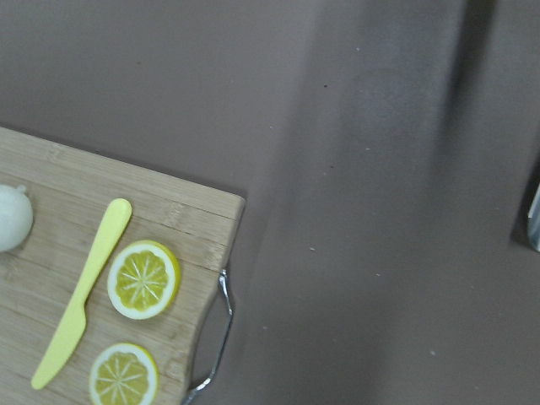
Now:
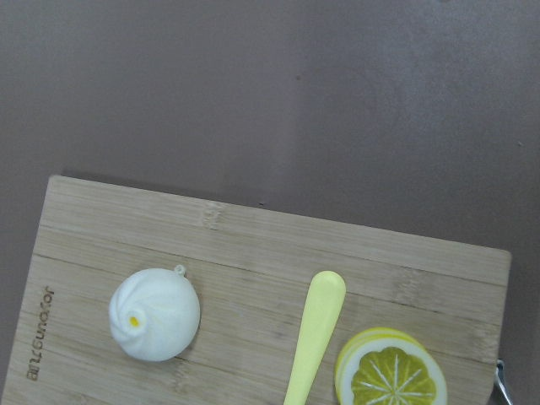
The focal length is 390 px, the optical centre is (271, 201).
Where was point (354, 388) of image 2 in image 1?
[118, 277]
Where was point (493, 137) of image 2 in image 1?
[255, 119]
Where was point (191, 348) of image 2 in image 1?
[22, 248]
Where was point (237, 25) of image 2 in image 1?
[103, 17]
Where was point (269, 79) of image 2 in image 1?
[118, 60]
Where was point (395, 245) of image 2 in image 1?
[170, 186]
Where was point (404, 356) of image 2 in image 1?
[153, 257]
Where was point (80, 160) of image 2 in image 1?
out of view
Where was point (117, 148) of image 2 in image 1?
[2, 98]
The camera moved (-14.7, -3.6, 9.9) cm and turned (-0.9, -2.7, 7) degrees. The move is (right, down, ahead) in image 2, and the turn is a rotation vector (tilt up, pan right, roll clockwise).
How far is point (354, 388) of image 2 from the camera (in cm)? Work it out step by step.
Same point in image 1: (118, 277)
Lens distortion: small
With the camera's turn undone = (118, 277) rotated by (0.9, 2.7, -7) degrees = (149, 286)
Disparity in x = 149 − 354 = -205 px
Pixels from centre = 149 − 271 = -122 px
Depth = (focal length × move right − pixels from centre × move ahead) ÷ disparity = (390 × (-14.7) − (-122) × 9.9) ÷ (-205) = (-5733 − (-1207.8)) ÷ (-205) = -4525.2 ÷ (-205) = 22.1 cm
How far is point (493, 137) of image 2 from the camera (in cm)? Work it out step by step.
Same point in image 1: (255, 119)
Lens distortion: small
With the camera's turn undone = (255, 119) rotated by (0.9, 2.7, -7) degrees = (263, 114)
Disparity in x = 263 − 493 = -230 px
Pixels from centre = 263 − 271 = -8 px
Depth = (focal length × move right − pixels from centre × move ahead) ÷ disparity = (390 × (-14.7) − (-8) × 9.9) ÷ (-230) = (-5733 − (-79.2)) ÷ (-230) = -5653.8 ÷ (-230) = 24.6 cm
